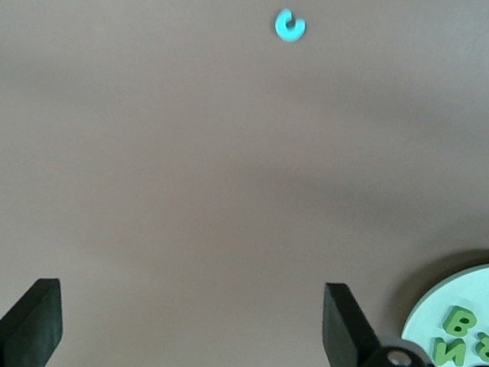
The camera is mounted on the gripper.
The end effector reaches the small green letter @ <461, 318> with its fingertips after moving 25.9 cm right, 15.1 cm down and 28.2 cm forward.
